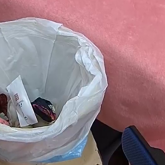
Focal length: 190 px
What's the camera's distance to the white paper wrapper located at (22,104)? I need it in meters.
Approximately 0.421 m.
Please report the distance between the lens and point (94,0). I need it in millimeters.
It's roughly 443 mm from the lens.
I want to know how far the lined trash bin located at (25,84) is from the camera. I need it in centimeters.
The depth is 46.3 cm.
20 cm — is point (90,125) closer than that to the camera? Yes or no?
No.
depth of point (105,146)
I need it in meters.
Roughly 0.641 m.
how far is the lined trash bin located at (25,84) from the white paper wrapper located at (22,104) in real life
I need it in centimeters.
Roughly 6.2 cm.
